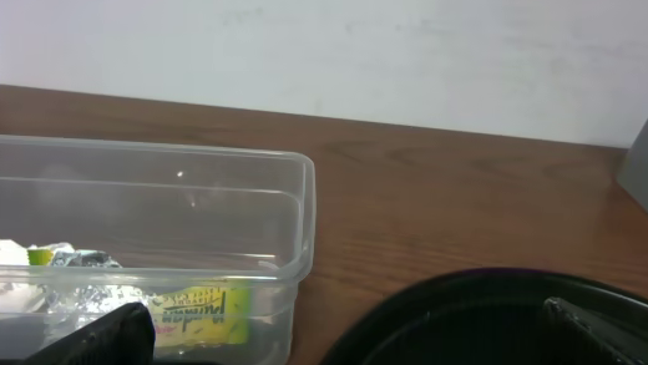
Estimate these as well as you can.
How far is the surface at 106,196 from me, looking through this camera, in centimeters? ~32.4 centimeters
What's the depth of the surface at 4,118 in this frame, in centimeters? ~54.1 centimeters
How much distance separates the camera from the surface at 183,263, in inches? ~13.4 inches
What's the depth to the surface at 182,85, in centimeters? ~61.4 centimeters
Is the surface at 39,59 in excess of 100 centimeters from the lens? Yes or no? No
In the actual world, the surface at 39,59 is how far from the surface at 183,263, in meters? ~0.480 meters
